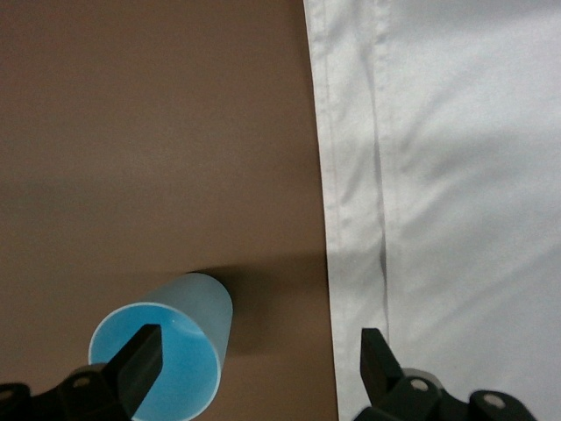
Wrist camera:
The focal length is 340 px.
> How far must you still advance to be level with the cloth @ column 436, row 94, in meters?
approximately 0.081 m
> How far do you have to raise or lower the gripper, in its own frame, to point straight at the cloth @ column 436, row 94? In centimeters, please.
up by 13.8 cm
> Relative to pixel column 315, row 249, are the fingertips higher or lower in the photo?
lower
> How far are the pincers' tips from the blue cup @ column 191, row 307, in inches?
approximately 2.2 in
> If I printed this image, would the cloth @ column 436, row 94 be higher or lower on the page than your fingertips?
higher
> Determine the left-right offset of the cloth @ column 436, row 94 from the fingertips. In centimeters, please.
right by 11.6 cm
